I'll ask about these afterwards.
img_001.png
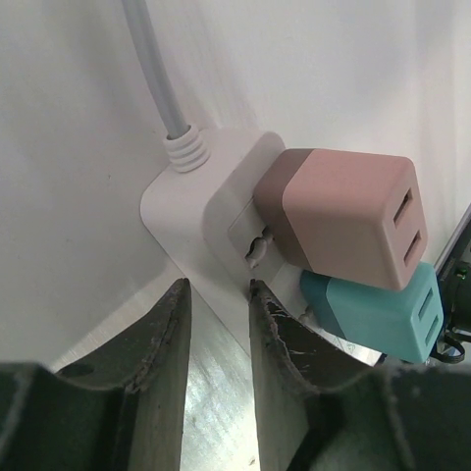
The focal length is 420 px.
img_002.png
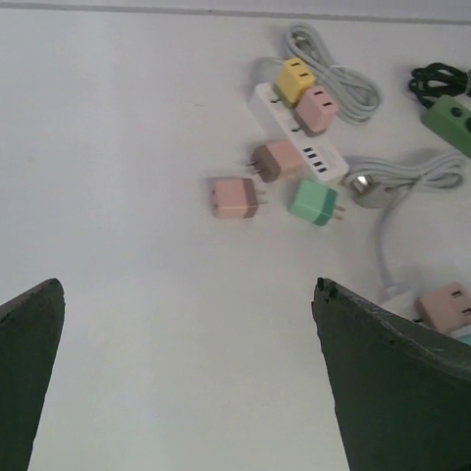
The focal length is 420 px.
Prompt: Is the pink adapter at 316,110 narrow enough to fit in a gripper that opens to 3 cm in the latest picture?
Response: no

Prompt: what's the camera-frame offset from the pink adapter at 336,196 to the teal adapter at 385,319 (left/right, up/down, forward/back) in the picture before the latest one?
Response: 3 cm right; 4 cm down; 3 cm forward

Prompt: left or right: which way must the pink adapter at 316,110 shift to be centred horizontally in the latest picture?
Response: left

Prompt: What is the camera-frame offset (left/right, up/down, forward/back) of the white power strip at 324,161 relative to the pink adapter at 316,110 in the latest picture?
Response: 1 cm right; 6 cm down; 2 cm forward

